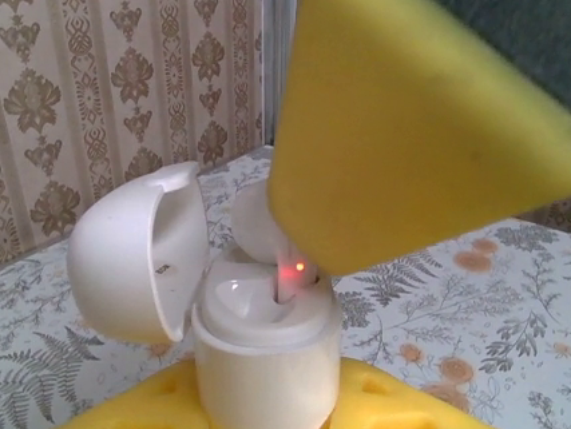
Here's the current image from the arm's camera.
Tell me how far into the scene the point at (142, 50) sits, measured from the camera. Report lengths in cm. Use a full sentence.

In this image, the depth of the point at (142, 50) is roughly 67.0 cm.

Camera-to-open charging case at pixel (261, 394) range? Report lengths in cm. Use a full sentence.

Relative to the camera, the open charging case at pixel (261, 394) sits at a depth of 6.4 cm.

From the viewpoint of this shot, is the point at (175, 122) under 140 cm away?

Yes.

What distance separates the point at (115, 288) from the camera? Report lengths in cm. Use a full sentence.

The point at (115, 288) lies at roughly 6.2 cm from the camera.

closer one? the point at (286, 409) / the point at (447, 31)
Use a full sentence.

Of the point at (286, 409) and the point at (447, 31), the lower depth value goes to the point at (447, 31).

Which of the point at (47, 325) and the point at (56, 23) is at the front, depth-wise? Use a full sentence.

In the depth comparison of the point at (47, 325) and the point at (56, 23), the closer one is the point at (47, 325).

